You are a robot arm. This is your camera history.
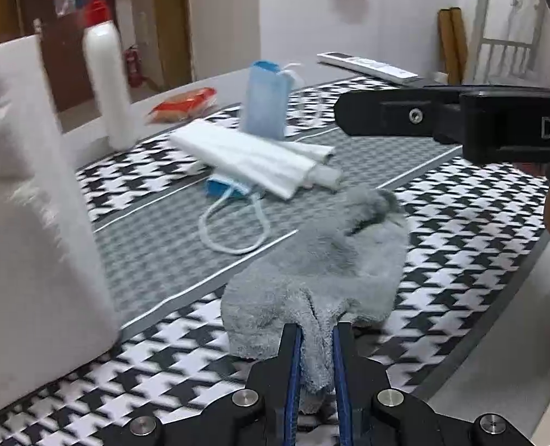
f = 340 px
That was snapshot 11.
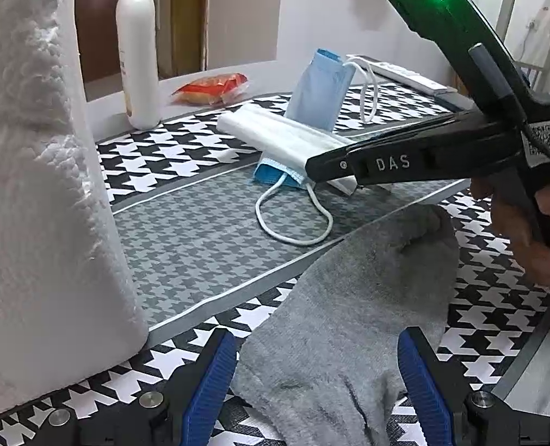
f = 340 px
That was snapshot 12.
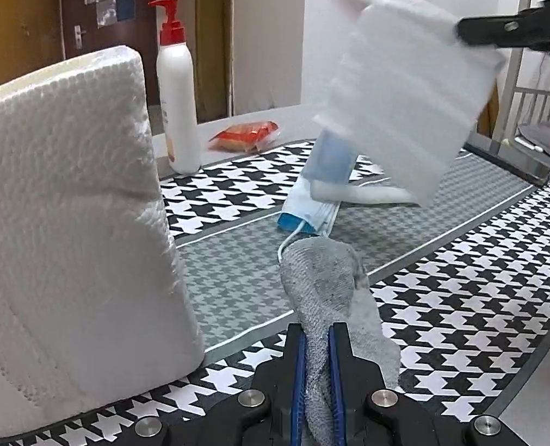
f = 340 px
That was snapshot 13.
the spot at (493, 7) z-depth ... 161 cm
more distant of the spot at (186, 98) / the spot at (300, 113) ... the spot at (300, 113)
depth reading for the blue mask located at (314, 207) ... 29 cm
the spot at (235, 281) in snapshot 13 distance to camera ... 23 cm
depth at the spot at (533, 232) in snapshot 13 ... 27 cm
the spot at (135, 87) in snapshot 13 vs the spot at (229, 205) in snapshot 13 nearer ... the spot at (135, 87) in snapshot 13
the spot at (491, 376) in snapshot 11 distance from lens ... 14 cm
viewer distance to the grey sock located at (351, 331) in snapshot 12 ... 15 cm
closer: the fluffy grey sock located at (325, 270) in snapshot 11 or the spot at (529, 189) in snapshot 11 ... the fluffy grey sock located at (325, 270) in snapshot 11
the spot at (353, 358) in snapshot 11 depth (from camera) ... 9 cm
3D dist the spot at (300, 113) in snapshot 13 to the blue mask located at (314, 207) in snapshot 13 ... 31 cm
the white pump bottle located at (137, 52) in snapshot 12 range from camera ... 26 cm
